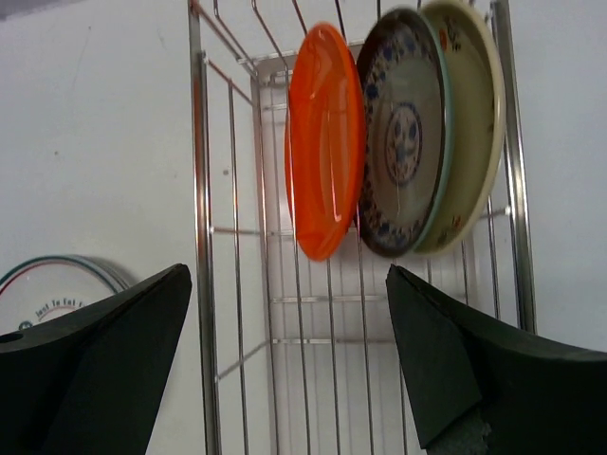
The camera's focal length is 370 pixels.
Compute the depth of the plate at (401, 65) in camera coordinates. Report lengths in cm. 23.5
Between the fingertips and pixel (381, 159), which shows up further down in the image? the fingertips
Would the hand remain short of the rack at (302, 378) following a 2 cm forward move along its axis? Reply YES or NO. YES
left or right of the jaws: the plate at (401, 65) right
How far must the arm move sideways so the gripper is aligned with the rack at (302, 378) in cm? right 0.4
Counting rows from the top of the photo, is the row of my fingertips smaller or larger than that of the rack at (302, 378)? smaller
